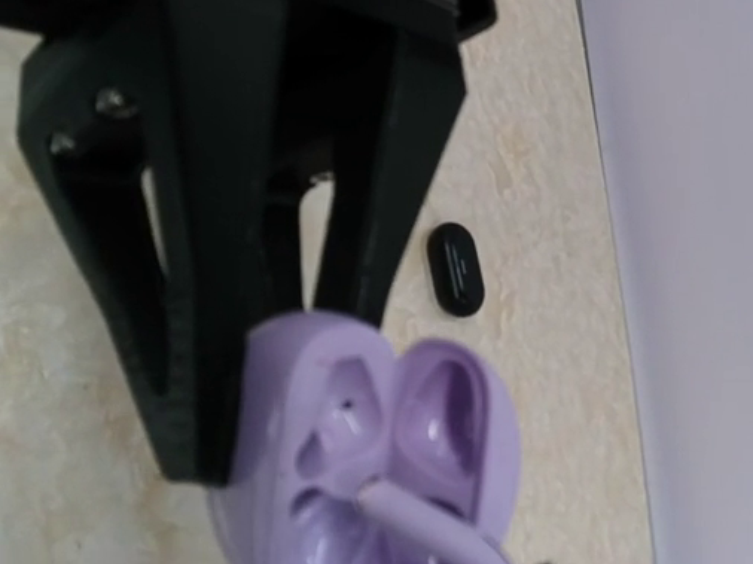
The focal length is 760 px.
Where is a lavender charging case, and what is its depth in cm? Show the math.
Position in the image: (378, 457)
Edge pixels: (237, 440), (518, 440)
Apparent size = 518 - 237 = 281 px
Physical size ≈ 4.4 cm
Distance = focal length * physical size / apparent size = 760 * 4.4 / 281 = 11.9 cm
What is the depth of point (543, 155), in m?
0.700
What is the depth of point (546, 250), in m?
0.658
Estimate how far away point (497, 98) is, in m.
0.661
